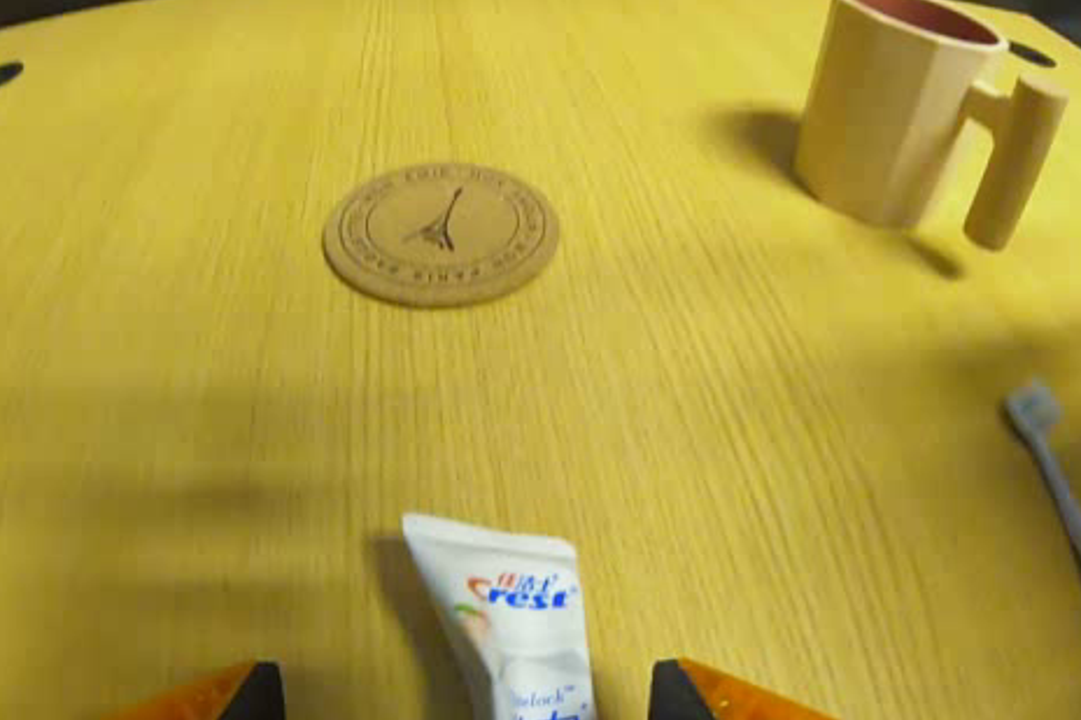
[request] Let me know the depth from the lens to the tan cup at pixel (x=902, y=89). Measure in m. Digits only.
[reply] 0.237
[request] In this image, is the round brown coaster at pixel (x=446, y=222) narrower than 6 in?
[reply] yes
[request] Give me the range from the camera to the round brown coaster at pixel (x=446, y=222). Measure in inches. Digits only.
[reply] 11.2
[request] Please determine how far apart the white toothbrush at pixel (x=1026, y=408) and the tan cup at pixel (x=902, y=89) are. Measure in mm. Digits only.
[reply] 145
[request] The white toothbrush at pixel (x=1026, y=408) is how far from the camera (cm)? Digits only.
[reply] 21.7
